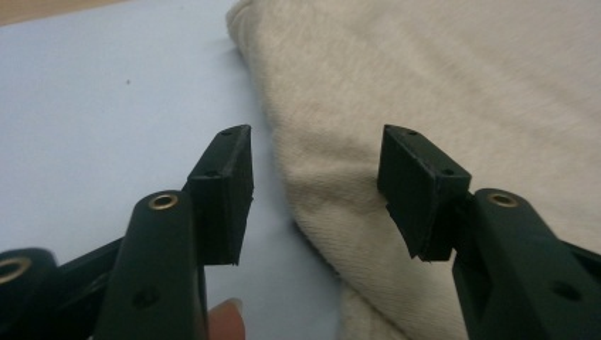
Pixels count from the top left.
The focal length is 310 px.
(1) From the viewpoint of this shot, is the sheet at (x=107, y=106) under 6.4 centimeters away?
Solution: nope
(2) the camera and the surface at (x=68, y=44) more than 34 centimeters apart?
Solution: nope
(3) Based on this photo, what's the distance between the sweater at (x=459, y=85) and the surface at (x=34, y=150), in cm?
Solution: 21.6
